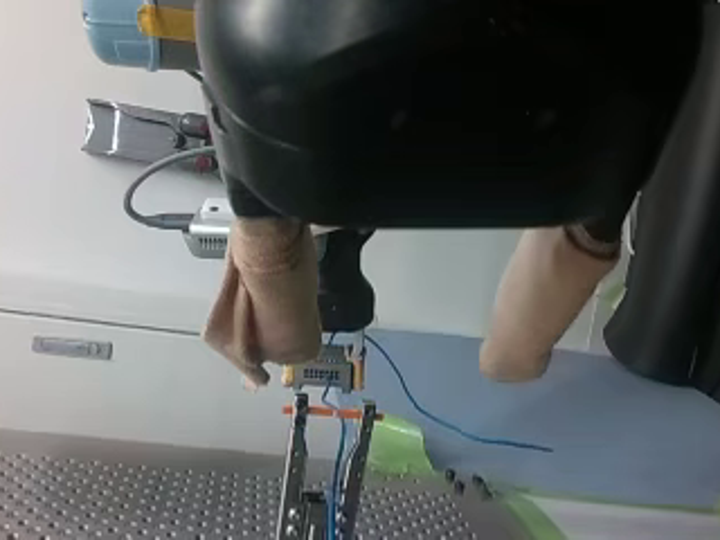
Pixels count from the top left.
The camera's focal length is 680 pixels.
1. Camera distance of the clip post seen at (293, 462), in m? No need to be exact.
It's about 0.28 meters away.
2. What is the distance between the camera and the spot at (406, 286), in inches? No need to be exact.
It's about 53 inches away.
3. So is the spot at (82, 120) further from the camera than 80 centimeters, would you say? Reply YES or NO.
YES
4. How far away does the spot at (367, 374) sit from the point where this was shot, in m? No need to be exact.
0.98 meters from the camera.
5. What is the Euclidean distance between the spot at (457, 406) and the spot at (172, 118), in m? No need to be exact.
It comes to 0.73 meters.
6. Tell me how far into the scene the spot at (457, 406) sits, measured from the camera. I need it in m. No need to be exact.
That's 0.93 meters.
